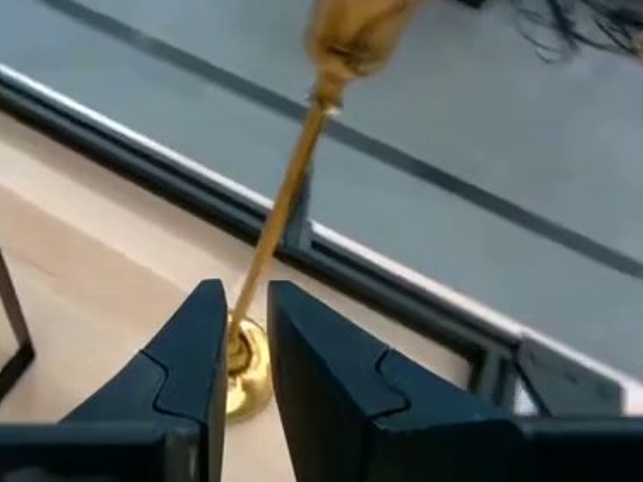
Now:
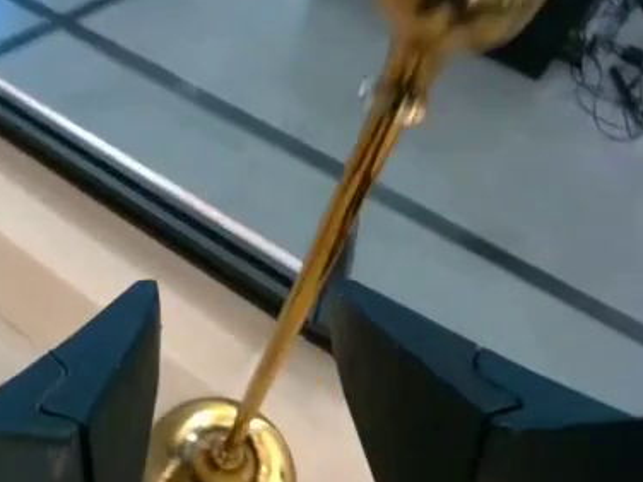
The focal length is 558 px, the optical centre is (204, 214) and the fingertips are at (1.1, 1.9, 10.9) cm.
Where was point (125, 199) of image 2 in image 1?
[123, 159]
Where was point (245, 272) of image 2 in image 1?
[226, 211]
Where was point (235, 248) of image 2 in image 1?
[215, 192]
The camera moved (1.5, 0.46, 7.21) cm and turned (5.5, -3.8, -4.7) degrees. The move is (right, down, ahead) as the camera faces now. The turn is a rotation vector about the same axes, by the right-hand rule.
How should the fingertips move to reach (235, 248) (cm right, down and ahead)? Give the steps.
In image 1: (215, 192)
Lens distortion: small
With the camera's turn undone = (215, 192) rotated by (-5.5, 3.8, 4.7) degrees = (252, 248)
Disparity in x = 252 - 235 = 17 px
Pixels from centre = 252 - 204 = 48 px
Depth = (focal length · move right - pixels from centre · move ahead) / disparity = (558 · 1.5 - 48 · 7.21) / 17 = (837 - 346.08) / 17 = 490.92 / 17 = 28.9 cm
Right of the camera = (x - centre x) · depth / focal length = (235 - 204) · 28.9 / 558 = 1.6 cm
Down from the camera = (y - centre y) · depth / focal length = (248 - 214) · 28.9 / 558 = 1.8 cm
From the fingertips = (right, down, depth) - fingertips = (1.6, 1.8, 28.9) - (1.1, 1.9, 10.9) = (0.5, -0.1, 18.0) cm
Between the fingers? no
